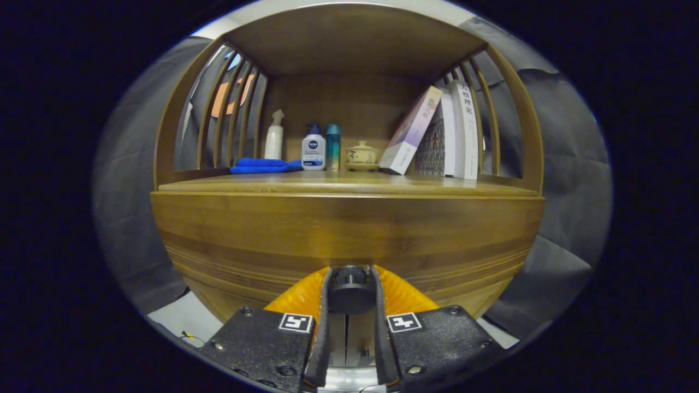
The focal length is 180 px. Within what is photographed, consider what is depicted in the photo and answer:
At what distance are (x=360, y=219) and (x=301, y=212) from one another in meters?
0.045

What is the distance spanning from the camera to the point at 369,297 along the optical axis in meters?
0.099

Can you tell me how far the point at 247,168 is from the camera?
309mm

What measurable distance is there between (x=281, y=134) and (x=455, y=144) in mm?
422

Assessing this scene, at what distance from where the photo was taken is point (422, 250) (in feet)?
0.458

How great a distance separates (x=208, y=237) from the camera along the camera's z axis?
127mm

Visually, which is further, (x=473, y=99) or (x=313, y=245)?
(x=473, y=99)

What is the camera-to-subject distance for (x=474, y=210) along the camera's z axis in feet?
0.442

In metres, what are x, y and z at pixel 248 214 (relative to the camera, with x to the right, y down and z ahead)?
(-0.086, 0.014, 0.125)

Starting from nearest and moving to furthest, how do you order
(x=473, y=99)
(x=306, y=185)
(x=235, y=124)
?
1. (x=306, y=185)
2. (x=473, y=99)
3. (x=235, y=124)

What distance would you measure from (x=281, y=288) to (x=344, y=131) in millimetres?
441

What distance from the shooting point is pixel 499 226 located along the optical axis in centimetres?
14.1

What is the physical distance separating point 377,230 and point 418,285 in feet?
0.286

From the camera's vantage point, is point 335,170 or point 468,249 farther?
point 335,170

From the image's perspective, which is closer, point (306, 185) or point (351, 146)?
point (306, 185)

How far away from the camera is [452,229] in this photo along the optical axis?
5.42 inches

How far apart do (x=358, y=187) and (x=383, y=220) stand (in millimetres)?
34

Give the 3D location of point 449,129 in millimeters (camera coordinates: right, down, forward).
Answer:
(200, -169, 301)

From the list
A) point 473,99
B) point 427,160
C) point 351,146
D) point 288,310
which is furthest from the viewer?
point 351,146

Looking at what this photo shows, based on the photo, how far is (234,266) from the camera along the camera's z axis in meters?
0.134

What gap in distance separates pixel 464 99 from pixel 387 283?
1.331 ft

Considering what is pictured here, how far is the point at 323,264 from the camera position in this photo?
0.448ft

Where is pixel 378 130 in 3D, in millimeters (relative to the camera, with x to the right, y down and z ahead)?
(67, -219, 450)
